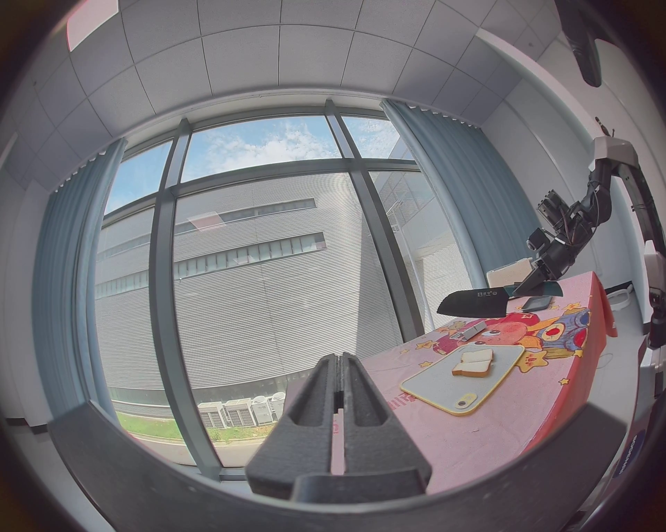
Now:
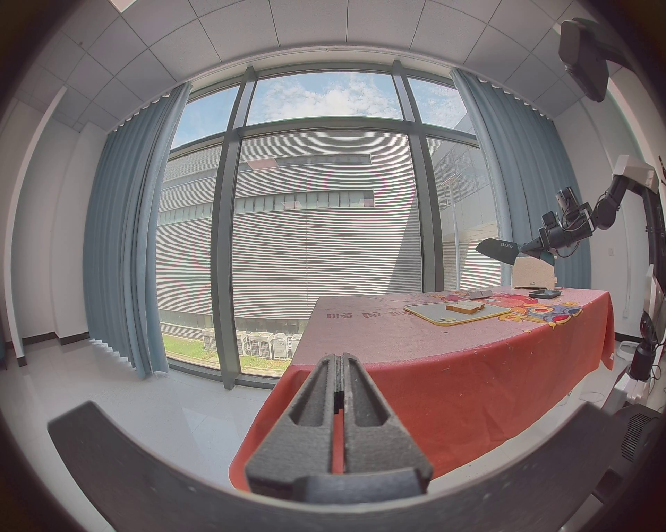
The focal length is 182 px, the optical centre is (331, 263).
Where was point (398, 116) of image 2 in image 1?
[336, 156]
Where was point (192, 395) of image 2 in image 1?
hidden
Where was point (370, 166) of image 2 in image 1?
[316, 209]
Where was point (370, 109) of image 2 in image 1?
[307, 155]
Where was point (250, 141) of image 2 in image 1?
[187, 199]
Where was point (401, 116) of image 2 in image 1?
[339, 155]
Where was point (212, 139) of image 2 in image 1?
[146, 201]
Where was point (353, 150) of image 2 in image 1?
[296, 197]
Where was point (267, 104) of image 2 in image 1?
[201, 158]
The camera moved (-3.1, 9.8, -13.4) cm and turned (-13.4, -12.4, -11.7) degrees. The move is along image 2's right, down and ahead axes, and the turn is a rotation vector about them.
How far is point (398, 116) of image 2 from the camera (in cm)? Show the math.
Match in image 1: (336, 156)
Lens distortion: too large to triangulate
Depth by eye ≈ 123.0 cm
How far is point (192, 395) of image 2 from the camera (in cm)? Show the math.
Match in image 1: hidden, so can't triangulate
Depth by eye ≈ 90.1 cm
